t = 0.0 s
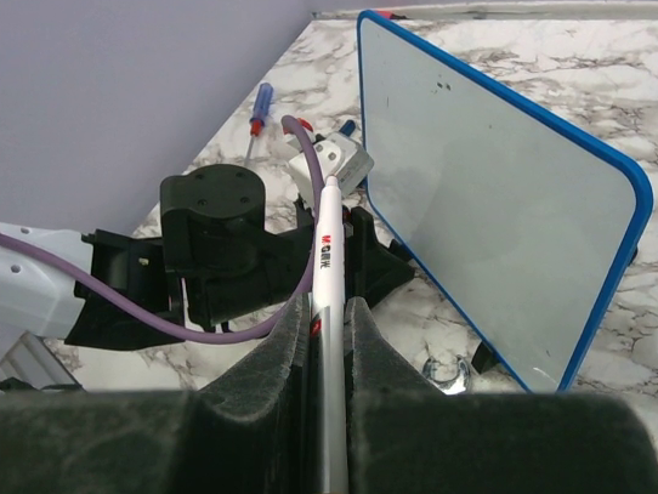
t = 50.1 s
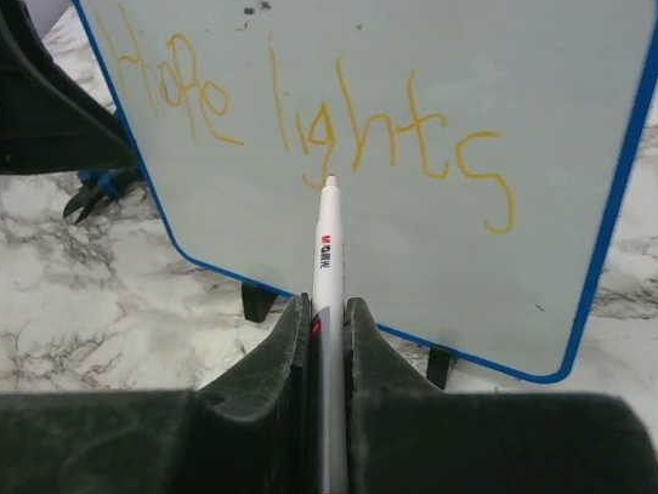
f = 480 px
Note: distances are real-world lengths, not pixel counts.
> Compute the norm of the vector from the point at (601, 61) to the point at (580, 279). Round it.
roughly 9 cm
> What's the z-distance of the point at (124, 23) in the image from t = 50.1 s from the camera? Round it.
Roughly 27 cm.
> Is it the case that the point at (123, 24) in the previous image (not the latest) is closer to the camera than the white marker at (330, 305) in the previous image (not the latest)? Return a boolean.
False
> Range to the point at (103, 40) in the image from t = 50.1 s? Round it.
Around 29 cm.
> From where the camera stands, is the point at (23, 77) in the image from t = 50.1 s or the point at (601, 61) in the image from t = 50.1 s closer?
The point at (601, 61) in the image from t = 50.1 s is closer to the camera.
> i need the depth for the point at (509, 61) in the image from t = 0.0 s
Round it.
Depth: 59 cm.
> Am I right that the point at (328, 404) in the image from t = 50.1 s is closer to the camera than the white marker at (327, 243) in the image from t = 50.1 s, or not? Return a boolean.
True
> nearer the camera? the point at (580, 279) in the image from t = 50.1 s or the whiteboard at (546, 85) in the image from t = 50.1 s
The whiteboard at (546, 85) in the image from t = 50.1 s, it seems.
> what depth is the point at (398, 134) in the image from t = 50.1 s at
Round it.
It's roughly 21 cm from the lens.
